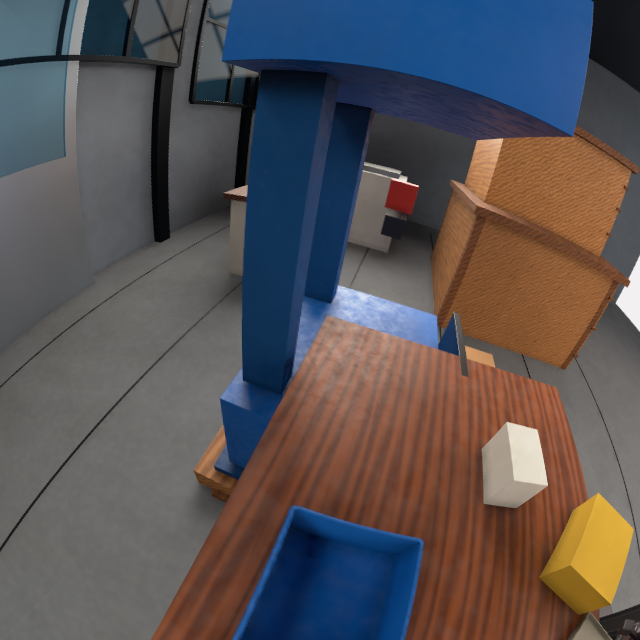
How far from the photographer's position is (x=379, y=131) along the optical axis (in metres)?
4.693

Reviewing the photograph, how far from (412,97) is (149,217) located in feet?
10.609

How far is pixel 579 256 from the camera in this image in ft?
5.837

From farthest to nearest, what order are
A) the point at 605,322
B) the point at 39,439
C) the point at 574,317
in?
the point at 605,322, the point at 574,317, the point at 39,439

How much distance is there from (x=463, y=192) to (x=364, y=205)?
137.2cm

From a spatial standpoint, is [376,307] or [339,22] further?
[376,307]

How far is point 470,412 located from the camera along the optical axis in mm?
761

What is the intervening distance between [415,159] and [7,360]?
614.8 cm

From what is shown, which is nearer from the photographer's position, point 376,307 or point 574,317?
point 376,307

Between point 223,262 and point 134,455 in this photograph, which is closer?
point 134,455

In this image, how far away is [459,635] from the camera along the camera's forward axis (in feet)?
0.958

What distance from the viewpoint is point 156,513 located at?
101.7 cm

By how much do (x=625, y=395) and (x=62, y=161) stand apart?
5.842 meters

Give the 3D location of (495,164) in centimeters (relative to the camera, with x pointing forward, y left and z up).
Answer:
(201.3, -145.9, 129.3)

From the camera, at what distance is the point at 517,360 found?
2360mm

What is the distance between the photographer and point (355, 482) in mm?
565

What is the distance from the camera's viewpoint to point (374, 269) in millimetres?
3312

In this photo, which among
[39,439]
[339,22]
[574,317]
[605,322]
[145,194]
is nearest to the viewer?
[339,22]

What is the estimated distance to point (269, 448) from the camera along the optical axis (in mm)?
602

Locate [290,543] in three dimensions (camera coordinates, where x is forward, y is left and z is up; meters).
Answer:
(0.436, 0.052, -0.394)

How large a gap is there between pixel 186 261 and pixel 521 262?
10.037ft

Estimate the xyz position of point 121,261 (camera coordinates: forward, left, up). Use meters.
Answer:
(2.657, 2.057, 0.606)

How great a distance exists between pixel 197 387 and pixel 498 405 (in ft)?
5.006
